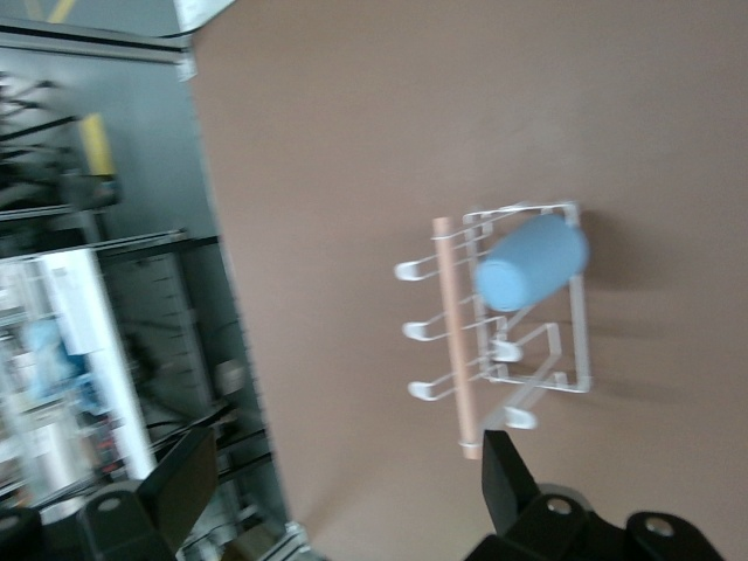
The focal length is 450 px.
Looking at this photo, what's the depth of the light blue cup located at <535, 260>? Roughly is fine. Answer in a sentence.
From the lens, the light blue cup located at <535, 260> is about 41 centimetres away.
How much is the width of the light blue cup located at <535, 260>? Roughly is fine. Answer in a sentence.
The width of the light blue cup located at <535, 260> is 7 centimetres.
